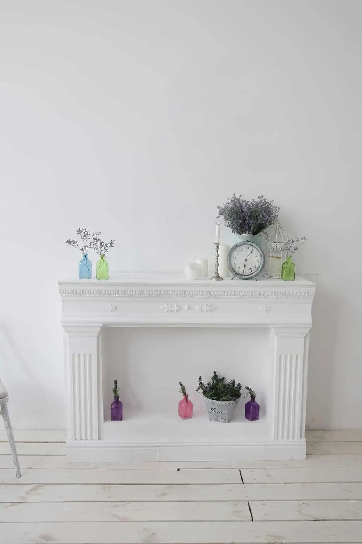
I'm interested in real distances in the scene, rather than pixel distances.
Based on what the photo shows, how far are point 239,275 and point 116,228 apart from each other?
2.34 ft

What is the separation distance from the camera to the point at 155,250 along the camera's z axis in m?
2.41

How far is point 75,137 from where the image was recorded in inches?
92.7

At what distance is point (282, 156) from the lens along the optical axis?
2.37 m

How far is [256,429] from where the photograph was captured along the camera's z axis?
2287mm

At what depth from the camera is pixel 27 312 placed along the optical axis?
8.14 ft

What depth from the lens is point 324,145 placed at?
2363 mm

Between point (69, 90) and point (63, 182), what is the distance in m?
0.48

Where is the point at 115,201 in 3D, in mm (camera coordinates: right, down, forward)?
(-355, -381, 2383)

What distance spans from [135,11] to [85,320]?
162 centimetres

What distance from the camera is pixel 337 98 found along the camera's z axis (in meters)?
2.34

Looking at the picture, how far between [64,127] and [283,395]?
1.82m

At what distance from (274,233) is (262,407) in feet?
3.17

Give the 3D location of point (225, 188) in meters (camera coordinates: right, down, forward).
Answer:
(0.24, -0.45, 2.38)

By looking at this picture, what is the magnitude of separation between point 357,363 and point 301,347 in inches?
20.8

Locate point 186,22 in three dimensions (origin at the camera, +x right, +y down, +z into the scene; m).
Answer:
(0.03, -1.30, 2.29)

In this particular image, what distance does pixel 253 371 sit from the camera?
2.45m

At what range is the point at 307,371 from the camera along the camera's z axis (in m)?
2.39
